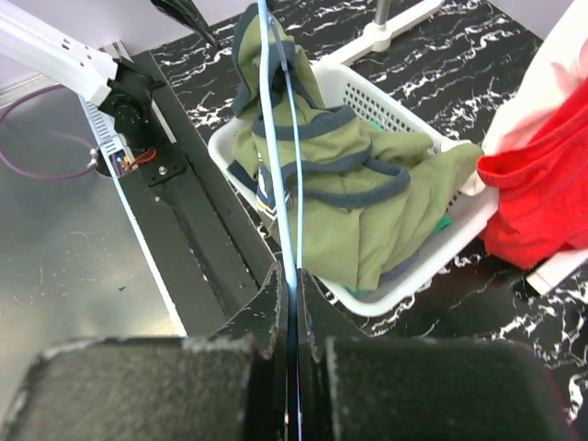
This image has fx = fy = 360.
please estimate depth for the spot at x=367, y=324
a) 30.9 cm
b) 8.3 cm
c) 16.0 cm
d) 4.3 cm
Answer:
b
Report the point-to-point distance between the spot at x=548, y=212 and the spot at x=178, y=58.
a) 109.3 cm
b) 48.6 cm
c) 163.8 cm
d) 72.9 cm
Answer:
d
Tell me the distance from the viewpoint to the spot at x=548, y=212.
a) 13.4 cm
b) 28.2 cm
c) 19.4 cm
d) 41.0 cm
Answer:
d
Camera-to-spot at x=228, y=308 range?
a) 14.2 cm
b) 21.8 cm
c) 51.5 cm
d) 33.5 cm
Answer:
c
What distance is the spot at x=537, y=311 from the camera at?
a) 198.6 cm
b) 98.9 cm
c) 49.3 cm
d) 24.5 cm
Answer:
c
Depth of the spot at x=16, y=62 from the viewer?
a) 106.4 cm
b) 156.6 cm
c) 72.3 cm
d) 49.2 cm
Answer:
c
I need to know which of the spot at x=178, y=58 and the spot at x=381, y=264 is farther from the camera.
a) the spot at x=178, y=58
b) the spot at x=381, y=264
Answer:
a
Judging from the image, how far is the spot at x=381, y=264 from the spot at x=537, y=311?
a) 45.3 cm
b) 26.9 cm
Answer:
b
